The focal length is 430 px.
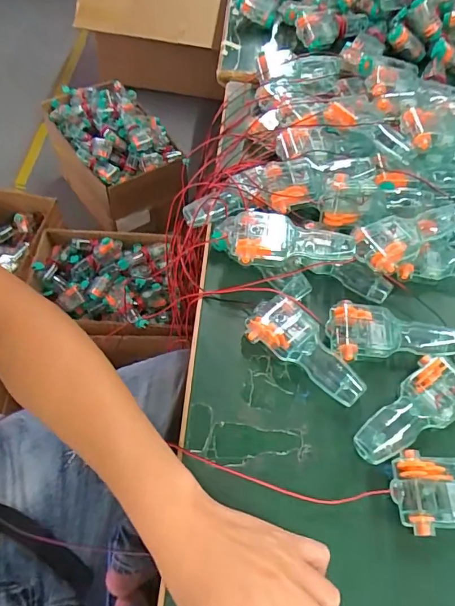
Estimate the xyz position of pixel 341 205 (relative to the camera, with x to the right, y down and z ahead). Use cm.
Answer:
(12.3, -10.5, 46.6)

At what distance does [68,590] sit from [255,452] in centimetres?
27.8

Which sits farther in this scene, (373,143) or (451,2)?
(451,2)

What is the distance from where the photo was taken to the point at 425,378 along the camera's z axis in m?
0.39

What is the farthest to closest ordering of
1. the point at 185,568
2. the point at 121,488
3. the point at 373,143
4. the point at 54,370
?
the point at 373,143, the point at 54,370, the point at 121,488, the point at 185,568

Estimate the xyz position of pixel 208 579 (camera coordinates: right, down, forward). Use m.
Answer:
(-0.012, 0.177, 0.277)

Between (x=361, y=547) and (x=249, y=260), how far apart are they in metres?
0.26

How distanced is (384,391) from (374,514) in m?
0.11

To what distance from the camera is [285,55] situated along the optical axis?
64.5 cm

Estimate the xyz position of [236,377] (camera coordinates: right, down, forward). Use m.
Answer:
(0.008, 0.071, 0.411)

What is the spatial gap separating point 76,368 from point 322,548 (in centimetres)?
23.2

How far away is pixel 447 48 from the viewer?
64.4 cm

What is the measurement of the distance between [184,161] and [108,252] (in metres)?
0.38

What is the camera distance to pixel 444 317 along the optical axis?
17.88 inches

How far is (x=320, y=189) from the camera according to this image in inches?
18.44

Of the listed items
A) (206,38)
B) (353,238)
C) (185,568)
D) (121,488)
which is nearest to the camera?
(185,568)

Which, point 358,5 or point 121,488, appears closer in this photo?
point 121,488

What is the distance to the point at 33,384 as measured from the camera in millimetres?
345

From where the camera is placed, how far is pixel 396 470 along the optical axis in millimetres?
354

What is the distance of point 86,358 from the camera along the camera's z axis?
353mm

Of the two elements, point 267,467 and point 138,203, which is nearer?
point 267,467

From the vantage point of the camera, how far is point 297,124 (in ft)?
1.75

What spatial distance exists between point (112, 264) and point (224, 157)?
0.59 meters
